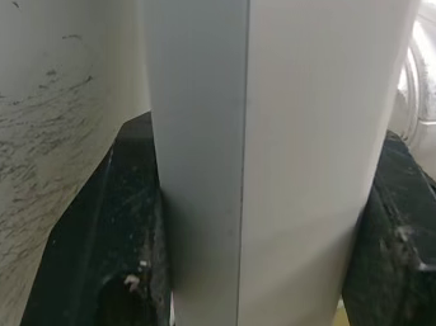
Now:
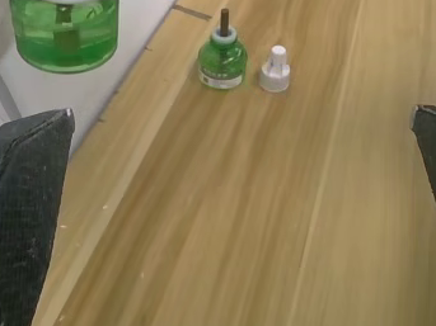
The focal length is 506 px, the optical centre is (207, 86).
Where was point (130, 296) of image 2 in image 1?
out of view
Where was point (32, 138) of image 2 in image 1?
on the gripper
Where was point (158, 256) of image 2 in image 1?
out of view
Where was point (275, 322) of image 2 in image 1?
out of view
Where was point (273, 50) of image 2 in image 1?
hidden
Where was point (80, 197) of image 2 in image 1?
out of view
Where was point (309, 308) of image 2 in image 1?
out of view
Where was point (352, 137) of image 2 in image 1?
out of view
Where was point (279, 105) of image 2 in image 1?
out of view
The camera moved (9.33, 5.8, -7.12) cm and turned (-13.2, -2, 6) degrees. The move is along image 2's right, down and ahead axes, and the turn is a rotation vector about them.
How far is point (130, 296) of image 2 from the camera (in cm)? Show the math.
Match in image 1: out of view, so can't triangulate
Depth by eye ≈ 33.6 cm
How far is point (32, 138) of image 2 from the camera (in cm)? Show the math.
Match in image 1: it moves with the camera, so can't triangulate
Depth by eye ≈ 8.2 cm
